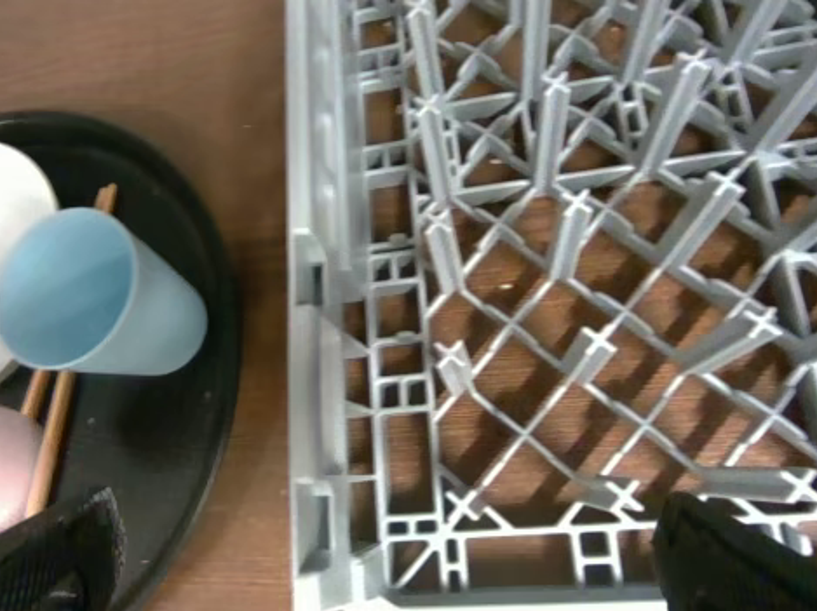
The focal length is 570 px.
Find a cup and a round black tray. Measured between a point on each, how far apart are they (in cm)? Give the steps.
Cup: at (101, 314), depth ≈ 31.1 cm
Round black tray: at (148, 423), depth ≈ 32.6 cm
Gap in the image plane ≈ 6.7 cm
Depth gap = 32.6 - 31.1 = 1.5 cm
Straight-line distance = √(gap in the image plane² + depth gap²) = √(6.7² + 1.5²) = 6.9 cm
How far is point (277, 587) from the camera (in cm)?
29.1
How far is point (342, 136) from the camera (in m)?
0.291
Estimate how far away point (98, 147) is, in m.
0.381
